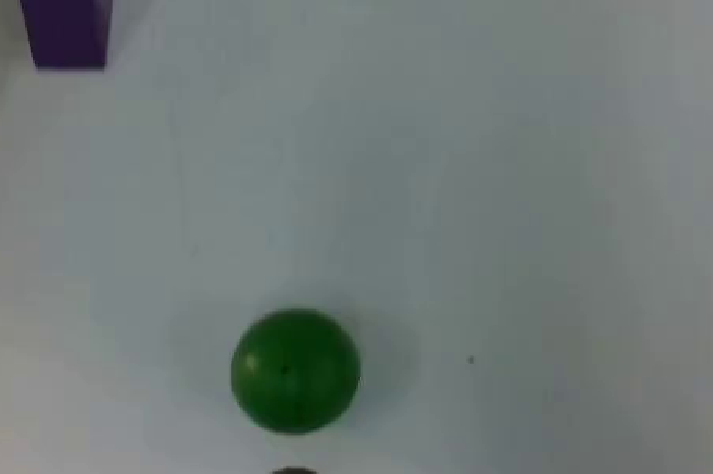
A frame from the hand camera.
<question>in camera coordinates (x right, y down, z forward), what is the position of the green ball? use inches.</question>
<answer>(-0.9, 1.2, 12.5)</answer>
